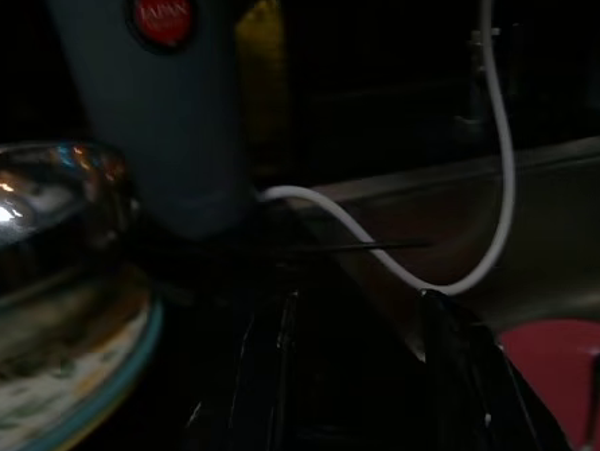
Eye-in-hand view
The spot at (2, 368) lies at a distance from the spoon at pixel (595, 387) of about 19.8 inches.
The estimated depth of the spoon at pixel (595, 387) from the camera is 19.7 inches.
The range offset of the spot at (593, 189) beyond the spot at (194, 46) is 10.0 inches.
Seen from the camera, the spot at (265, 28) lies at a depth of 20.1 inches.
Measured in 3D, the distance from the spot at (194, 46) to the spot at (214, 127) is 2.2 inches.
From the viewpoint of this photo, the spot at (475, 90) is 23.5 inches away.
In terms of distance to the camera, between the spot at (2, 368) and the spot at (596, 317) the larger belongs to the spot at (596, 317).
